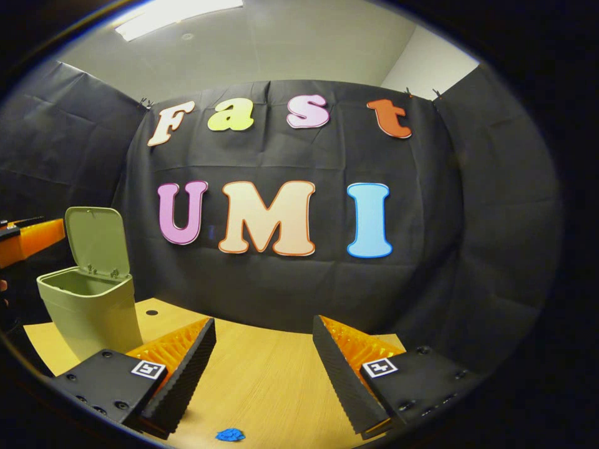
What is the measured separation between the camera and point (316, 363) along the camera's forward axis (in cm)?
48.2

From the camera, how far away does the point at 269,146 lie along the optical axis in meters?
0.787

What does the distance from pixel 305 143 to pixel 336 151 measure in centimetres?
12.7

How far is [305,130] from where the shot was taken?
0.782 metres

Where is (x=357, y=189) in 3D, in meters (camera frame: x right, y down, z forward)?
(0.214, -0.147, 0.719)

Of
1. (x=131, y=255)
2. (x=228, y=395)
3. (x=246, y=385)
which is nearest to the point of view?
(x=228, y=395)

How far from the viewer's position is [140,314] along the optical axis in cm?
56.4

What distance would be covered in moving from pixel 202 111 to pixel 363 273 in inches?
44.33

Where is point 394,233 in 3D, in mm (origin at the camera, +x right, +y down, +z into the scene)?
(344, 28, 688)

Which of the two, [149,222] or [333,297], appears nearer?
[333,297]

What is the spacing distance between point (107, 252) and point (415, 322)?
42.77 inches

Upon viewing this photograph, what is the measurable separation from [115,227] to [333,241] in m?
0.660

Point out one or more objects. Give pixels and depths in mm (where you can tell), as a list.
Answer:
- wooden desktop (266, 374): 401 mm
- small blue crumpled paper (230, 434)
- bin (90, 311)

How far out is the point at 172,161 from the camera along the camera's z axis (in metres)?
0.807

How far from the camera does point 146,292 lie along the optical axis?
0.749 meters

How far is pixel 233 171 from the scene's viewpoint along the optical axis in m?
0.777

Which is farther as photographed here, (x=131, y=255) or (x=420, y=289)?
(x=131, y=255)

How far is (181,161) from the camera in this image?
0.803 m
